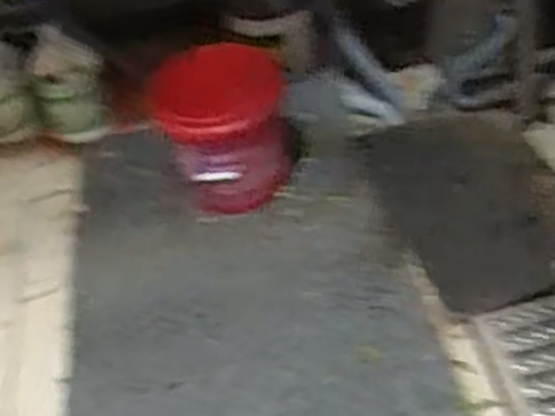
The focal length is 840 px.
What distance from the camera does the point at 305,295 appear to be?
1.57 metres

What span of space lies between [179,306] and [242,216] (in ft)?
0.78

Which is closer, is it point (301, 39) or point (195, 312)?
point (195, 312)

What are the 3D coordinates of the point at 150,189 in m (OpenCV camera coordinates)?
(-0.260, -0.039, 1.774)

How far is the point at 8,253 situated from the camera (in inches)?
70.89

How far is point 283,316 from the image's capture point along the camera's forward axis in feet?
5.06

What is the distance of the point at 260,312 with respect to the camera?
1559mm

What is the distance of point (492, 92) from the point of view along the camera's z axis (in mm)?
1917

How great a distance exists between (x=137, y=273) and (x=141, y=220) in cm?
12.9

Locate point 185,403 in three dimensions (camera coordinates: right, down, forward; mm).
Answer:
(-155, 333, 1484)

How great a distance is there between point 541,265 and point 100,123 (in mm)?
958

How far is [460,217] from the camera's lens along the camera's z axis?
1.69 m

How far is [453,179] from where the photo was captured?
5.727ft

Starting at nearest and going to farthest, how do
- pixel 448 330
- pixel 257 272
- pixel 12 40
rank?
pixel 448 330 < pixel 257 272 < pixel 12 40

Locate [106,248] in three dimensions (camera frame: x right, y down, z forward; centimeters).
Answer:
(-34.2, 7.9, 174.0)

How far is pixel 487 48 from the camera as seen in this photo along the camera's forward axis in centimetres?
187.3

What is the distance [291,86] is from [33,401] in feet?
2.69

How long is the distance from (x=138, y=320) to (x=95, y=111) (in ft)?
1.58

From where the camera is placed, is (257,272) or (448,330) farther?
(257,272)

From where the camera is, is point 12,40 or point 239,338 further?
point 12,40

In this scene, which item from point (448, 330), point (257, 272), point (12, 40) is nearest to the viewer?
point (448, 330)

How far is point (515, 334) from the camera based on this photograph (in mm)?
1451

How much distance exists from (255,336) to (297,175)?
0.41m
